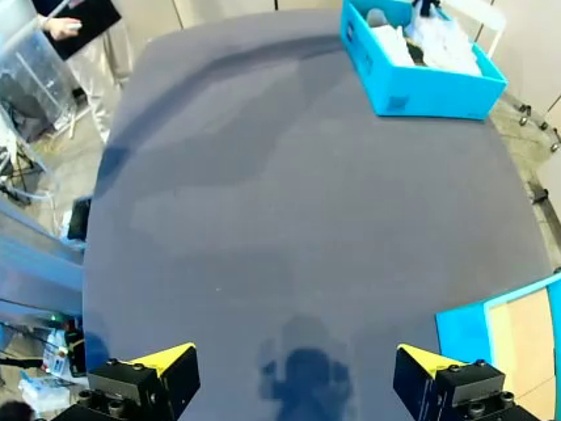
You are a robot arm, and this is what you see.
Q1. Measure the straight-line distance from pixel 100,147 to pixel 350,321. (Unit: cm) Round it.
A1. 199 centimetres.

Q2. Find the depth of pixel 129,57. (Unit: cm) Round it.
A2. 179 centimetres.

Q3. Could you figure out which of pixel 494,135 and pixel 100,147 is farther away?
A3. Pixel 100,147.

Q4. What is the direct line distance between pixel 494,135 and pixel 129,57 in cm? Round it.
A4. 246 centimetres.

